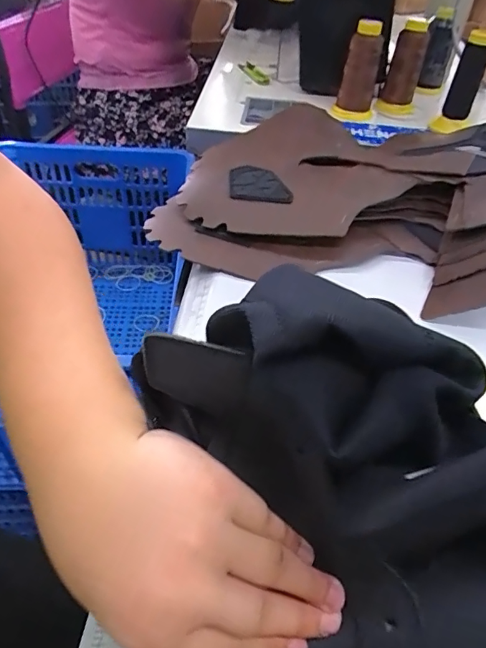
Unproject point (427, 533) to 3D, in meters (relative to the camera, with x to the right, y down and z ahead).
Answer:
(0.086, 0.098, 0.221)

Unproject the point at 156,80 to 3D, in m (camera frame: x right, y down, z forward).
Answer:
(-0.184, -0.515, 0.995)

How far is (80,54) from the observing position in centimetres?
99.3

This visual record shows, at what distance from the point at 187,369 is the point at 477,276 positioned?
0.991 feet

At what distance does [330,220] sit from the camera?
1.544 ft

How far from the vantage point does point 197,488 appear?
0.640 ft

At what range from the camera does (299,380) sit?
0.205 m

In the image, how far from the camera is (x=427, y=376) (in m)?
0.203

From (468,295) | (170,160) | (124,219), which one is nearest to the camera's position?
(468,295)

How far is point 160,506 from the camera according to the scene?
0.630ft

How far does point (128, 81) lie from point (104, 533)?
39.84 inches

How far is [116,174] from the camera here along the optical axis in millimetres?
993

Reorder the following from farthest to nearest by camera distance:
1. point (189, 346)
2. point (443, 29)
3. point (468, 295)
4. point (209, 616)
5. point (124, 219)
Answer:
1. point (124, 219)
2. point (443, 29)
3. point (468, 295)
4. point (189, 346)
5. point (209, 616)

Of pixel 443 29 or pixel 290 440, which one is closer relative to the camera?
pixel 290 440

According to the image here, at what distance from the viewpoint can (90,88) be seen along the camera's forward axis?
3.280 feet

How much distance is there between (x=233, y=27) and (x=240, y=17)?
34mm

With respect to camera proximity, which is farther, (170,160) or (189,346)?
(170,160)

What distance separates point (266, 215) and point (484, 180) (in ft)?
0.728

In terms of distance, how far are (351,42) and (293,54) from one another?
0.235m

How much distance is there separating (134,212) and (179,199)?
21.40 inches

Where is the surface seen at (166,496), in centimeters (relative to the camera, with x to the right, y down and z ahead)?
(-3.1, 7.1, 19.4)

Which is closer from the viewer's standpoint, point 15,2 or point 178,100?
point 178,100

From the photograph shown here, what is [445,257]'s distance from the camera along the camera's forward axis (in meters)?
0.448
